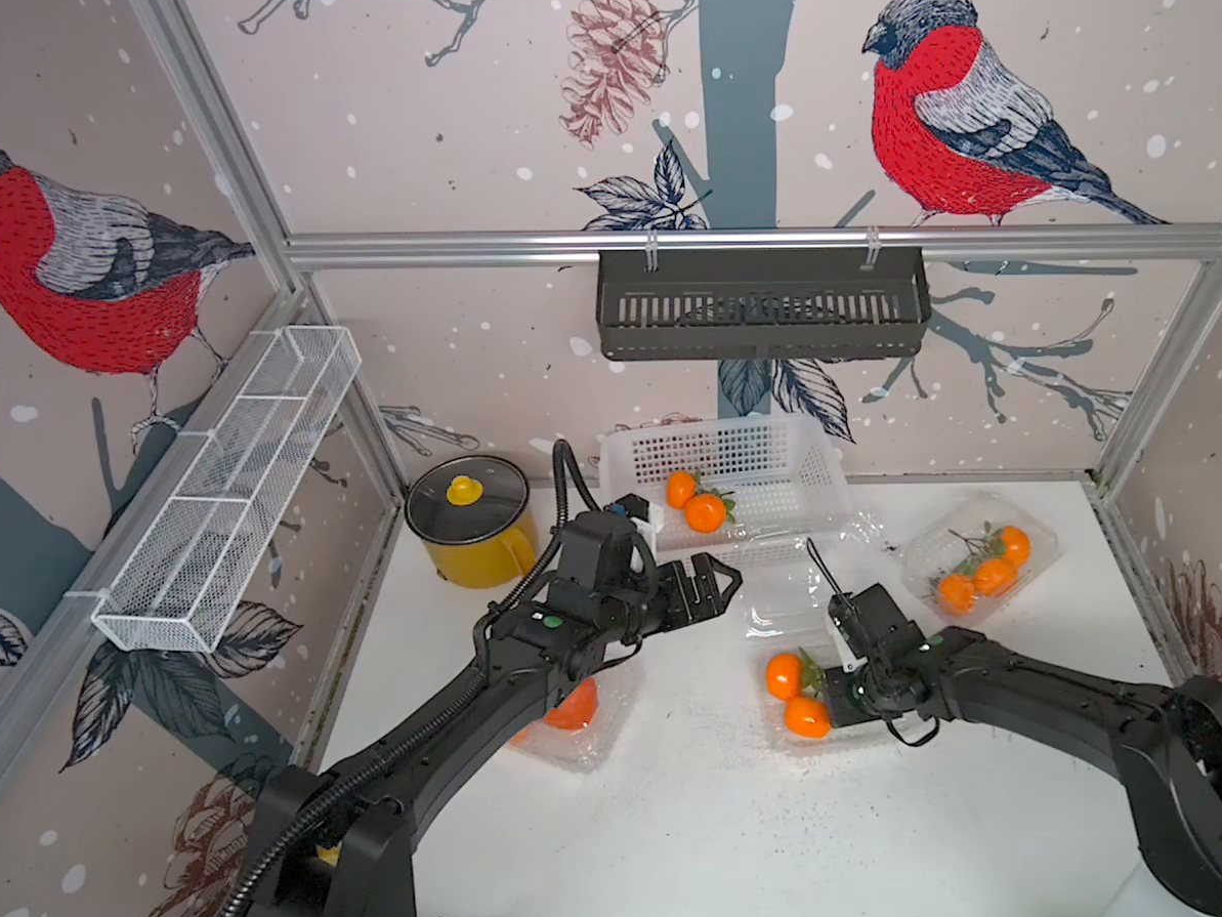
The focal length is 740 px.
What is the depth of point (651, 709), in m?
0.973
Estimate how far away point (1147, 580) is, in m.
1.166
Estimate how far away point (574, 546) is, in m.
0.643
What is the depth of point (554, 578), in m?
0.658
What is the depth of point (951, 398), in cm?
116.9
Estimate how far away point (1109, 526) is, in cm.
120.5
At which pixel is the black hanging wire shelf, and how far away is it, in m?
(651, 308), 0.955 m
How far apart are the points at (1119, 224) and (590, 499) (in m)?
0.761
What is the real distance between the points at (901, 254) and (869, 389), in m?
0.260
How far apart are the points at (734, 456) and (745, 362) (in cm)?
16.0
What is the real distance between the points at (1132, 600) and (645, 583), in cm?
75.9
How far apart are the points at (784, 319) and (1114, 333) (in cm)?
47.7
